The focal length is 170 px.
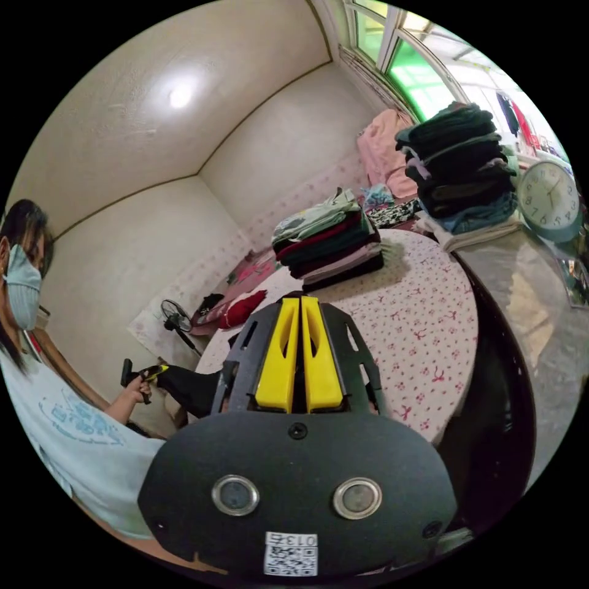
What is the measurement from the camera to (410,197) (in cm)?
112.7

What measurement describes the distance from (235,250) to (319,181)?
70.03 inches

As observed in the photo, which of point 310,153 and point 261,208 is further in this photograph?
point 261,208

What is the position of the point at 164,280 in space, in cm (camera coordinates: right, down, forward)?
(-167.2, -24.1, 183.0)

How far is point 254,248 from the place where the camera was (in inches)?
124.99

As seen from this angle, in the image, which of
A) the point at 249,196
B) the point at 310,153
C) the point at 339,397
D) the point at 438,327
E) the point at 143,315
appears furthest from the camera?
the point at 249,196

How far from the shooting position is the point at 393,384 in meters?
0.278

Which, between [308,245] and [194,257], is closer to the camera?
[308,245]

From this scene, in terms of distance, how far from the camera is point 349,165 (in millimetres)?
1920

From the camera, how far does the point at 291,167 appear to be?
2.149 meters

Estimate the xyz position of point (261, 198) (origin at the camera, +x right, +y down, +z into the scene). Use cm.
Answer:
(-56.4, -167.3, 256.9)

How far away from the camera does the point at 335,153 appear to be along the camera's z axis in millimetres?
1865

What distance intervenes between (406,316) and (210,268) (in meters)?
2.614

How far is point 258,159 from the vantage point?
85.10 inches

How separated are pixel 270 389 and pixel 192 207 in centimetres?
323.0

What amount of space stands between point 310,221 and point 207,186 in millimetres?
3291

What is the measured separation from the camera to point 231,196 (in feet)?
8.788

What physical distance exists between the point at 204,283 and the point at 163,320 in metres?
0.782

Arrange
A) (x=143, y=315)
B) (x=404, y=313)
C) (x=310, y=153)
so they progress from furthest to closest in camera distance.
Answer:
(x=310, y=153) > (x=143, y=315) > (x=404, y=313)

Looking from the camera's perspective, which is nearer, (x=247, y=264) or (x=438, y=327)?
(x=438, y=327)

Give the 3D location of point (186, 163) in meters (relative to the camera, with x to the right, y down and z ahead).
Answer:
(-1.703, -2.119, 1.881)

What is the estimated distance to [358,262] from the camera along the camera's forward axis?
587 mm

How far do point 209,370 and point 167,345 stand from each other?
1480 millimetres
